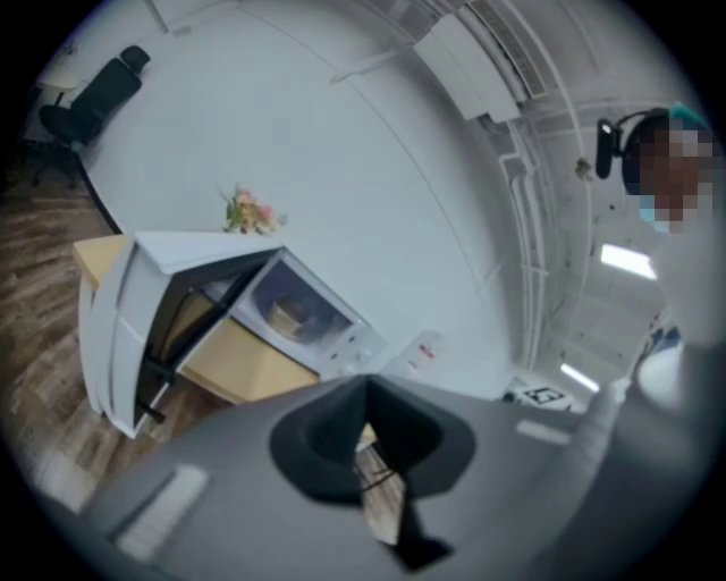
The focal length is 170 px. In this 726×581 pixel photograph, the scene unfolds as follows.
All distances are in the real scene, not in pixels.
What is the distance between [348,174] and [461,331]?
6.803 ft

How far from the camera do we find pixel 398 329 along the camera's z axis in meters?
1.569

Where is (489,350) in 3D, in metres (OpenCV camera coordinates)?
(2.075, 0.992, 2.389)

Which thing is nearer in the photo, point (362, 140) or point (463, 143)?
point (362, 140)

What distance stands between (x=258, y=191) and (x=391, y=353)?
172.7cm

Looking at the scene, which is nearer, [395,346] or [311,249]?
[311,249]

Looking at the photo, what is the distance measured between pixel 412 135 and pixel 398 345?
1.925m

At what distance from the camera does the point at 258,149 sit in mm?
802

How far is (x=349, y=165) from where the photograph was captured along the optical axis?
104.5cm

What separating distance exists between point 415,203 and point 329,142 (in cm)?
81.5

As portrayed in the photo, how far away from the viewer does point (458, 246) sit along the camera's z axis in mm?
1609

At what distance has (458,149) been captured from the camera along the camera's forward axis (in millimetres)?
1324

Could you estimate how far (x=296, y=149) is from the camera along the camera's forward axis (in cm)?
88.8

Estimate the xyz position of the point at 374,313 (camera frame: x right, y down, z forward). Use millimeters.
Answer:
(89, 197, 1430)

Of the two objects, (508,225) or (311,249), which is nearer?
(311,249)

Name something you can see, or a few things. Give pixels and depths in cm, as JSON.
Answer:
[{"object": "microwave", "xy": [330, 330], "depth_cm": 53.5}]

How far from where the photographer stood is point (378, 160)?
3.618 ft

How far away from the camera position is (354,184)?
1097 millimetres
